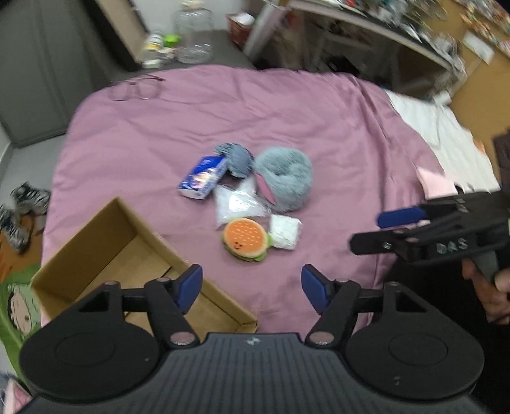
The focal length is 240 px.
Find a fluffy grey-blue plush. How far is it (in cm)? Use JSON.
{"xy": [286, 168], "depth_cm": 32.3}
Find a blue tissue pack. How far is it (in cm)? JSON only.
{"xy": [202, 178], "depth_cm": 32.8}
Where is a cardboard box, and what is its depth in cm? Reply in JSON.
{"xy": [115, 246], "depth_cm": 27.5}
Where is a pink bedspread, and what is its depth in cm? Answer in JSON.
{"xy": [133, 150], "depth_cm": 37.6}
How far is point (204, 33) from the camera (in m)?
0.561
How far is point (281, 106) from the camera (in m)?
0.484
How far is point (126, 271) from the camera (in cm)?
27.6
